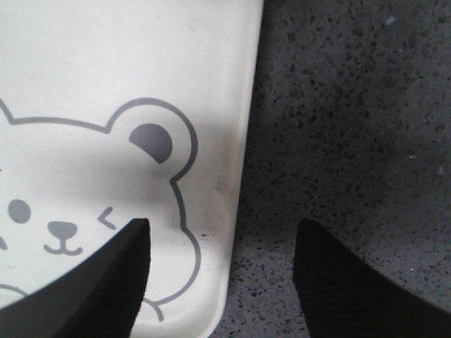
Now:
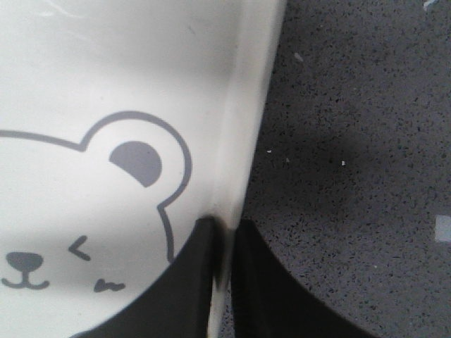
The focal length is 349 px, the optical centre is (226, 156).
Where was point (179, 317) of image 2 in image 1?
on the gripper
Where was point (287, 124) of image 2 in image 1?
[433, 110]
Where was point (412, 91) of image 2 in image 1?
out of view
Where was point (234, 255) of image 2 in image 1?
on the gripper
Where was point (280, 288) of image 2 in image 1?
on the gripper
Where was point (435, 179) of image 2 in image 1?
out of view
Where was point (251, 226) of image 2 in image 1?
on the gripper
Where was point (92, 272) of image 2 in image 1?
out of view
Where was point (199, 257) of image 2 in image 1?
on the gripper
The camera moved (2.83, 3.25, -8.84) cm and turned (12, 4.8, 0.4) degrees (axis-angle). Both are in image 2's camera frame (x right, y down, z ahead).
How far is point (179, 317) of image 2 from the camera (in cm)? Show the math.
Same point in image 1: it moves with the camera, so can't triangulate
Depth by eye ≈ 6.3 cm
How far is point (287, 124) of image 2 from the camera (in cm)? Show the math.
Same point in image 1: (433, 110)
Lens distortion: small
Without the rotation = (433, 110) rotated by (-12, -4.8, -0.4) degrees = (394, 183)
Shift in x = 394 − 287 = 107 px
Pixels from centre = 394 − 226 = 168 px
Depth = (focal length × move right − pixels from centre × move ahead) ÷ shift = (349 × 2.83 − 168 × (-8.84)) ÷ 107 = (987.67 − (-1485.12)) ÷ 107 = 2472.79 ÷ 107 = 23.1 cm
